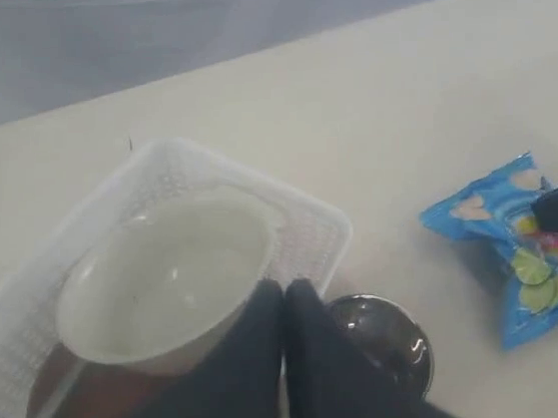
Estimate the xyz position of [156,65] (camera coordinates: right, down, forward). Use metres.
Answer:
(-0.160, -0.187, 0.640)

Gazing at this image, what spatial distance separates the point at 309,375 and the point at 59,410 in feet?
0.810

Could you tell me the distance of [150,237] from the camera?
31.7 centimetres

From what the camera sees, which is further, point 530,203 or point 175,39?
point 175,39

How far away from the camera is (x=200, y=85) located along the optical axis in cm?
49.6

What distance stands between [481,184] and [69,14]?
0.473 meters

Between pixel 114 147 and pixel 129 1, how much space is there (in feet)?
0.738

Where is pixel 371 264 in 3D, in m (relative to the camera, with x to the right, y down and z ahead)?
(0.071, 0.043, 0.375)

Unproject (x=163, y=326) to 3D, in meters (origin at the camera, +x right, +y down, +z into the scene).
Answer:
(-0.071, 0.072, 0.306)

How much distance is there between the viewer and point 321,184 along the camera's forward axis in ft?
1.381

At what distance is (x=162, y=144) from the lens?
32.2 cm

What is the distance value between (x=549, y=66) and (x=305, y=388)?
560 mm

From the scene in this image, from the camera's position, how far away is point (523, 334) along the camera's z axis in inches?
12.75

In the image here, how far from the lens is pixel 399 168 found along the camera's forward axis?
0.433 metres

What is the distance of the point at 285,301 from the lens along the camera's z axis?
0.338 feet

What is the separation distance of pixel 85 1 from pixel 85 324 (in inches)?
16.51

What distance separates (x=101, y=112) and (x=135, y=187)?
0.588ft

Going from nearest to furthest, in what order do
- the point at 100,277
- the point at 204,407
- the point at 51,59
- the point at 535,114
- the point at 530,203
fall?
the point at 204,407 → the point at 100,277 → the point at 530,203 → the point at 535,114 → the point at 51,59

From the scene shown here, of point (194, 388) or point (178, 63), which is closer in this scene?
point (194, 388)

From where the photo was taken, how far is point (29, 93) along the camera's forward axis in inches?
23.82

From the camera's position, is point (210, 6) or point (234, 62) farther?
point (210, 6)

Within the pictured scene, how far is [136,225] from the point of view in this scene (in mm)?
315

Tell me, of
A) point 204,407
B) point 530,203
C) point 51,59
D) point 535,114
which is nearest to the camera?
point 204,407
